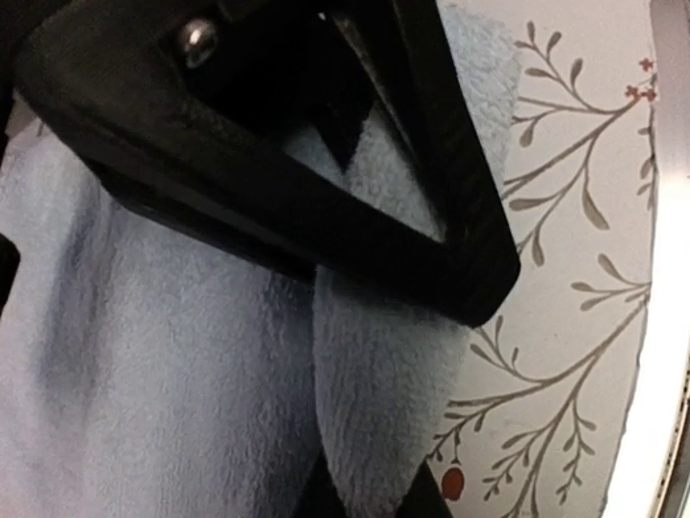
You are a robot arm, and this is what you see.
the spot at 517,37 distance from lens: 11.1 cm.
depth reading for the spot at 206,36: 4.8 cm.
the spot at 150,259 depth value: 13.1 cm.
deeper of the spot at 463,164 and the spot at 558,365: The spot at 558,365.
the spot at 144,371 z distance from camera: 12.5 cm.
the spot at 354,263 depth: 6.3 cm.
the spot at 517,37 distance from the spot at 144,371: 14.7 cm.
